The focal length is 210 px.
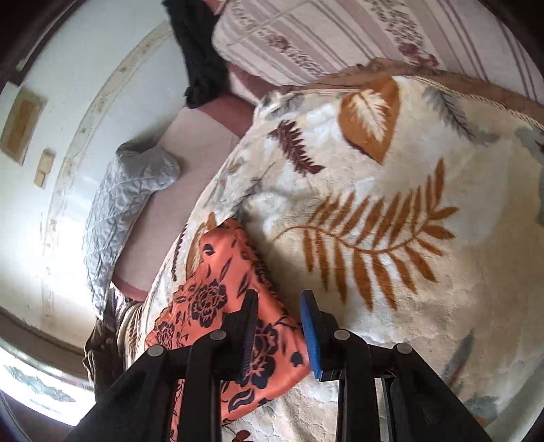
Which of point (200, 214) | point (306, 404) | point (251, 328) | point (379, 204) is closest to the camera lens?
point (251, 328)

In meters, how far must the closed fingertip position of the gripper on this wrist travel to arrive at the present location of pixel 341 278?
0.071

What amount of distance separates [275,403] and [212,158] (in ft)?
1.950

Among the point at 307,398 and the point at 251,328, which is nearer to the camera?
the point at 251,328

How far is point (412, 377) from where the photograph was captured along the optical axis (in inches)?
1.97

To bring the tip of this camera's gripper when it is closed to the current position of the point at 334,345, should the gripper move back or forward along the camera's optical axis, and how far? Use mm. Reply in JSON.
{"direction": "back", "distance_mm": 55}

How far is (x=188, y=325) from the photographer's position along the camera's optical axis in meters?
0.282

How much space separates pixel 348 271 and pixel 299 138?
25.2 centimetres

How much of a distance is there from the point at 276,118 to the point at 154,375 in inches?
19.71

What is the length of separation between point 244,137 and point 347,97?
0.338 m

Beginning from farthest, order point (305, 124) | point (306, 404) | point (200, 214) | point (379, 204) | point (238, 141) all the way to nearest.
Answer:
point (238, 141) → point (200, 214) → point (305, 124) → point (379, 204) → point (306, 404)

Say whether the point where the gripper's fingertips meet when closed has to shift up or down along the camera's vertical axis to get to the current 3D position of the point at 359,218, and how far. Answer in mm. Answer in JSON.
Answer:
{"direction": "up", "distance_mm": 57}

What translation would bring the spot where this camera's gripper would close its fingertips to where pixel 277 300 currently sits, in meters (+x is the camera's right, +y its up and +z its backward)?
(0.001, -0.018, -0.056)

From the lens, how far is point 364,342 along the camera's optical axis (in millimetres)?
71

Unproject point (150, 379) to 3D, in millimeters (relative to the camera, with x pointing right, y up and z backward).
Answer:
(-43, -48, -50)

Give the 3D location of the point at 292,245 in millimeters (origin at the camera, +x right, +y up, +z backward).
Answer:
(18, -6, -219)

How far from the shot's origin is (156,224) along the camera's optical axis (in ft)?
1.884

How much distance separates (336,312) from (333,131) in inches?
9.73

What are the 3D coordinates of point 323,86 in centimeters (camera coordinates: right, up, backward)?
(10.4, 33.4, -36.0)

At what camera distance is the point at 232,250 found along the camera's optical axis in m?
0.268

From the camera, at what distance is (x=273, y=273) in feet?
0.760

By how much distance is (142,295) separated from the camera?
65.5 cm

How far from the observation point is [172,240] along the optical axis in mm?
617

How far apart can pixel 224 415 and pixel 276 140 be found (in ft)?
1.439

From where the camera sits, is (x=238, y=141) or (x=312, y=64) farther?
(x=238, y=141)

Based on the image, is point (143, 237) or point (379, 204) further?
point (143, 237)

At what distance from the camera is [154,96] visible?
0.594 m
